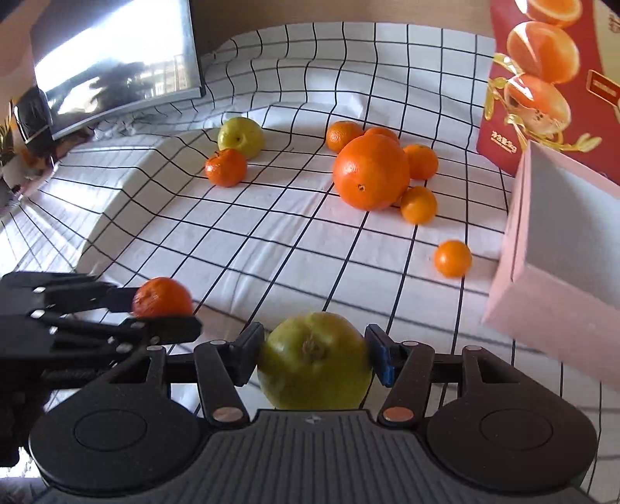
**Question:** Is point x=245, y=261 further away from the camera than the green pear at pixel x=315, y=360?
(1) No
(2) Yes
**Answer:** 2

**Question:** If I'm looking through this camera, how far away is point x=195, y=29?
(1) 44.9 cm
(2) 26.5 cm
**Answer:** 2

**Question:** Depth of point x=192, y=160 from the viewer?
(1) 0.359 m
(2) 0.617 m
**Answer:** 1

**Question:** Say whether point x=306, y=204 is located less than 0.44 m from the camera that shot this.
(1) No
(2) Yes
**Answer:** 2

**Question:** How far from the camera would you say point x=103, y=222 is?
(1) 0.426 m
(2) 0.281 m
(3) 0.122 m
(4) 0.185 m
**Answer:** 2

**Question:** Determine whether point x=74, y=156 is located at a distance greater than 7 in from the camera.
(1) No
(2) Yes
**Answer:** 2

